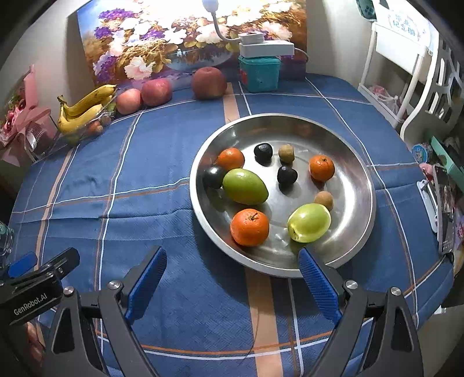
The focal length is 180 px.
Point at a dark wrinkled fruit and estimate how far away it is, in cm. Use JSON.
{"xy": [213, 176], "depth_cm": 20.2}
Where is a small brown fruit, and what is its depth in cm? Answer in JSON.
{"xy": [324, 198], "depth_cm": 18.5}
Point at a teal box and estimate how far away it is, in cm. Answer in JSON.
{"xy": [258, 72], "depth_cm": 30.0}
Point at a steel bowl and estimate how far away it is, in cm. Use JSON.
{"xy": [351, 187], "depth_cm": 20.2}
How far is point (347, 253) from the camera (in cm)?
14.1
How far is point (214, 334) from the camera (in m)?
0.140
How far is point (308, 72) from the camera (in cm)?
42.0
